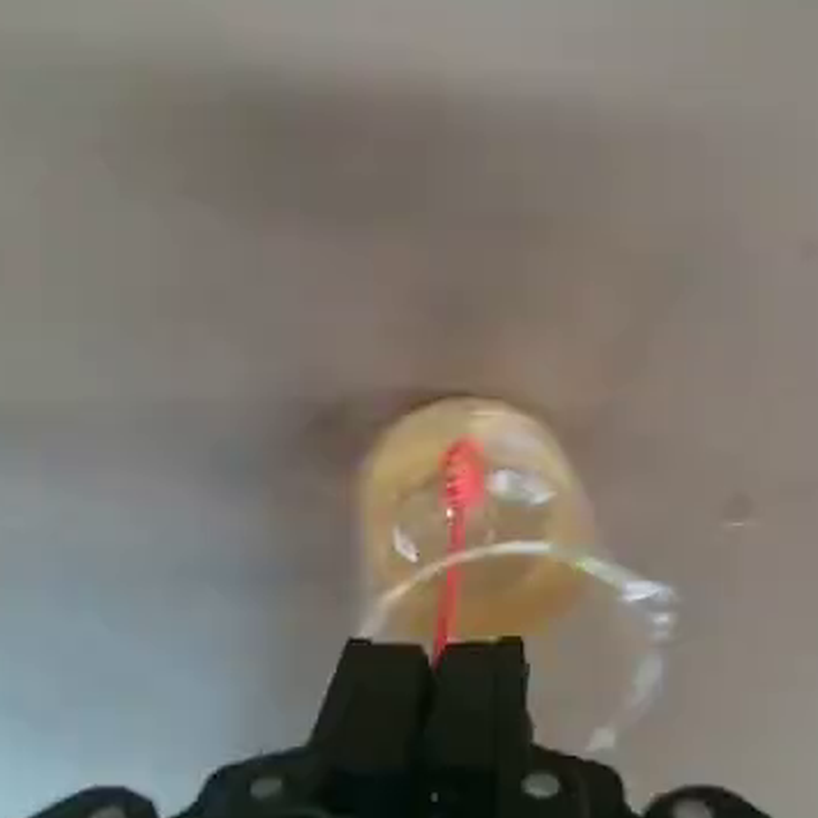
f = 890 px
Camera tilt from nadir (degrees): 26
